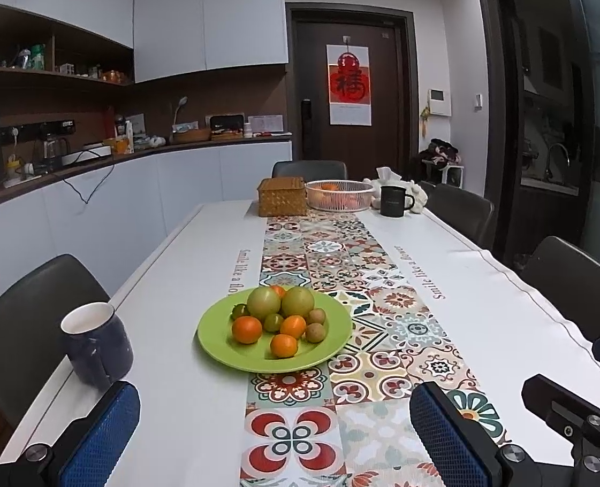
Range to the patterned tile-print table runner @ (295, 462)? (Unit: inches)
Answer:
It's roughly 10.1 in from the lens.
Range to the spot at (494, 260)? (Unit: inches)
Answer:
It's roughly 28.6 in from the lens.
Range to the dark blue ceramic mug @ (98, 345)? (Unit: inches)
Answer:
It's roughly 12.7 in from the lens.
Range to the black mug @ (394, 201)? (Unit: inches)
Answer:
It's roughly 41.9 in from the lens.
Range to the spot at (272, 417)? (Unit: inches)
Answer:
It's roughly 12.3 in from the lens.
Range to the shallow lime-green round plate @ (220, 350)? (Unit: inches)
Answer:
It's roughly 15.7 in from the lens.
